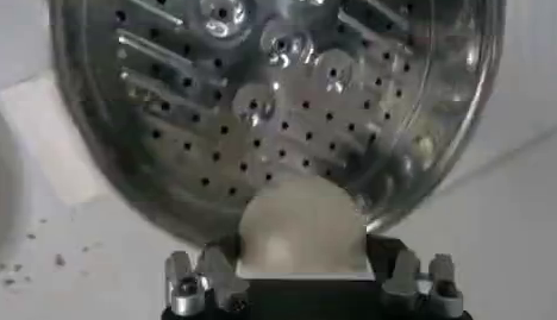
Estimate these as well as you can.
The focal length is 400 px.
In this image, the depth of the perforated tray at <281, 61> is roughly 31.8 cm.
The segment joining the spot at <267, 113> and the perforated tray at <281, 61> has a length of 4.4 cm.
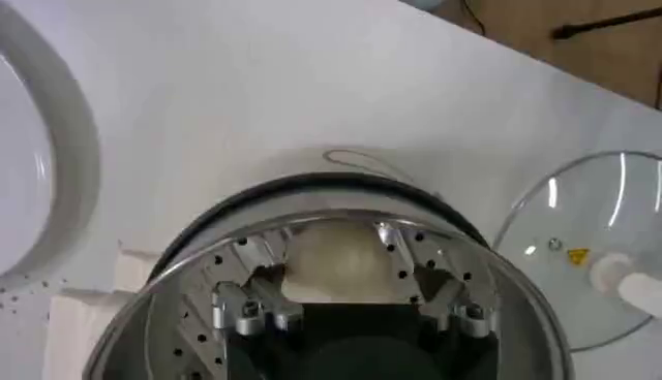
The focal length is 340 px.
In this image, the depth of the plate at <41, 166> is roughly 33.4 cm.
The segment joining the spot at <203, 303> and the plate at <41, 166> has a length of 23.3 cm.
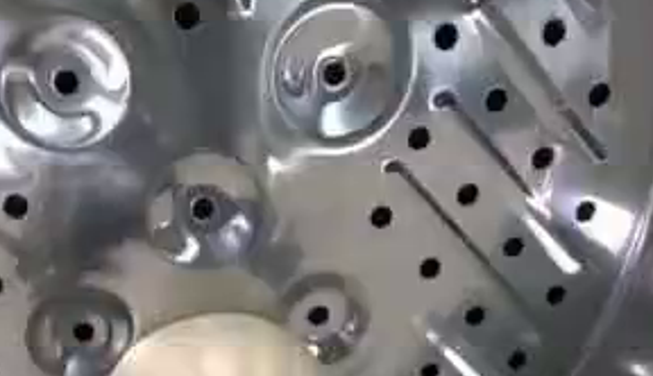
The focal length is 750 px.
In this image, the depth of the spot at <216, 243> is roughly 22.0 cm.
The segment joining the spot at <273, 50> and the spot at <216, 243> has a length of 5.7 cm.
